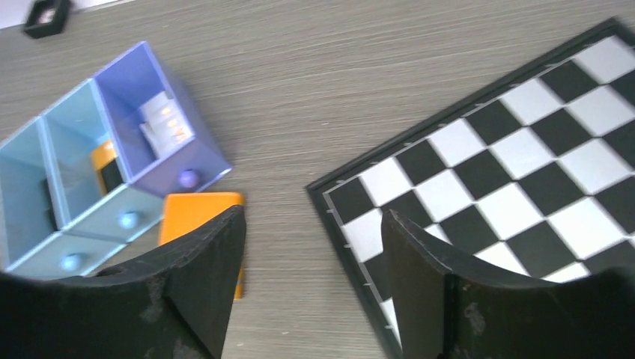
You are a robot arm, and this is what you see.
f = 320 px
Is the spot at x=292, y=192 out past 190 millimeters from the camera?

yes

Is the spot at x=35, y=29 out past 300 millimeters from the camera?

yes

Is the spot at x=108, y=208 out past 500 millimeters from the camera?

no

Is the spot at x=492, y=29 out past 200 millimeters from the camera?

yes

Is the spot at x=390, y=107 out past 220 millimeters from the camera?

yes

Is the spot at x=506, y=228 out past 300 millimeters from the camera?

no

